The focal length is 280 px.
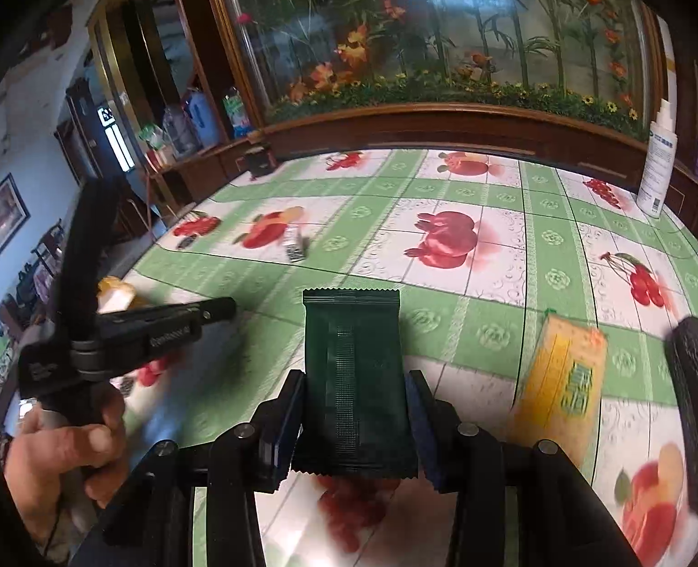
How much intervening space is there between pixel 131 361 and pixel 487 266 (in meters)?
0.242

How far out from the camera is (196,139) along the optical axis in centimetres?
134.8

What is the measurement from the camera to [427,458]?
69mm

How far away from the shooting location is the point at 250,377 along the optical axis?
0.178 m

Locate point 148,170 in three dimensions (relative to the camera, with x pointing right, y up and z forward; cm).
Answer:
(-147.4, 86.7, 156.4)

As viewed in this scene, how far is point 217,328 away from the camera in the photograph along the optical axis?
0.726 feet

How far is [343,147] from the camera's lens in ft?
3.708

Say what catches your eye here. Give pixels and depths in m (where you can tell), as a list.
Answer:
- yellow snack pack (565, 369): 0.111 m
- dark green snack packet (353, 378): 0.116 m
- white spray bottle (659, 173)

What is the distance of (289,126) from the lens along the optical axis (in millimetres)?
1136

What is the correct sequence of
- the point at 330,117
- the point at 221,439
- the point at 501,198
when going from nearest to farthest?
the point at 221,439 → the point at 501,198 → the point at 330,117

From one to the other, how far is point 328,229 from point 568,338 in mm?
240

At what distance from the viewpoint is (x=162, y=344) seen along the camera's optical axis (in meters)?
0.112

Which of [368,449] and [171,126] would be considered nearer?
[368,449]

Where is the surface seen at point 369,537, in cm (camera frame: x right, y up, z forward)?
(0.9, -11.8, 9.2)

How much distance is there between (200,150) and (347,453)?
1.748 metres

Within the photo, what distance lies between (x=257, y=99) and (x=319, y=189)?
117.4 cm

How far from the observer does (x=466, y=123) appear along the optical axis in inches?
33.44

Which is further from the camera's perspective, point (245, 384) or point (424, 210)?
point (424, 210)
